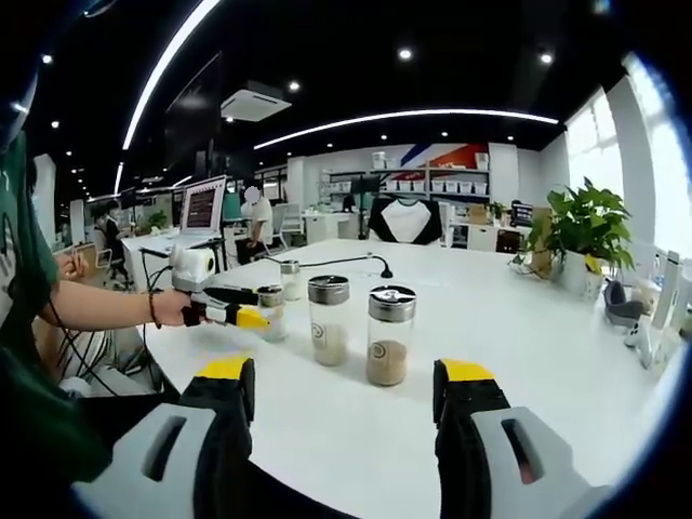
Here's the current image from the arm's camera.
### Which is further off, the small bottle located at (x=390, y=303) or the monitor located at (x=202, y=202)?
The monitor

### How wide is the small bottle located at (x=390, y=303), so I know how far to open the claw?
4.7 cm

